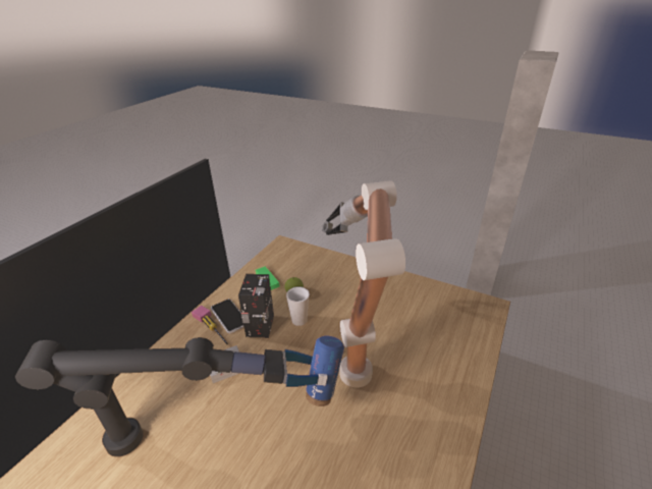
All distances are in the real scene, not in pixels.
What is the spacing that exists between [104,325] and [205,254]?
49.9 centimetres

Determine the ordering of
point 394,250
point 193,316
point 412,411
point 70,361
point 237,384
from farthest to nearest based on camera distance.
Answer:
1. point 193,316
2. point 237,384
3. point 412,411
4. point 70,361
5. point 394,250

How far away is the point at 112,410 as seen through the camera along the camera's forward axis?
826 millimetres

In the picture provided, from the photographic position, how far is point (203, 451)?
2.913 feet

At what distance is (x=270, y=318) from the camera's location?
3.877ft

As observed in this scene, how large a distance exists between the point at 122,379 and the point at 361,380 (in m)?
0.626

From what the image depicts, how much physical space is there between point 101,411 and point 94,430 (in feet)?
0.586

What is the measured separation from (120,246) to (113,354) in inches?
26.33

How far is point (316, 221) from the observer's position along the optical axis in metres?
2.901

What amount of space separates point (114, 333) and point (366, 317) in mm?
1026

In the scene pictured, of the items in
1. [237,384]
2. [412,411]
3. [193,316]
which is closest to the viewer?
[412,411]

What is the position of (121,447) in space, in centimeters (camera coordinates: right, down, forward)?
(-44.3, 44.1, 86.5)

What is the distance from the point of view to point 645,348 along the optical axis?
188.0cm

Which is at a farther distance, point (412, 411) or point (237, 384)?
point (237, 384)

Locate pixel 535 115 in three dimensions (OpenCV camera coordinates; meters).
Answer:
(0.855, -0.526, 1.629)

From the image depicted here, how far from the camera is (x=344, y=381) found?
3.351 ft

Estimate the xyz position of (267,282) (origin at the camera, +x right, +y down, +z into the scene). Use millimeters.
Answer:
(-165, 108, 1127)

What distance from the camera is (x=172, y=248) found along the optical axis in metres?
1.561

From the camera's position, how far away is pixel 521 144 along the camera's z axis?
1.708 meters

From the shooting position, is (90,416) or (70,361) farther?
(90,416)

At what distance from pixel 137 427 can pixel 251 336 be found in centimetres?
36.5

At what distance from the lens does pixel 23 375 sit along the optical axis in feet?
2.333

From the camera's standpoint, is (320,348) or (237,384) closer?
(320,348)
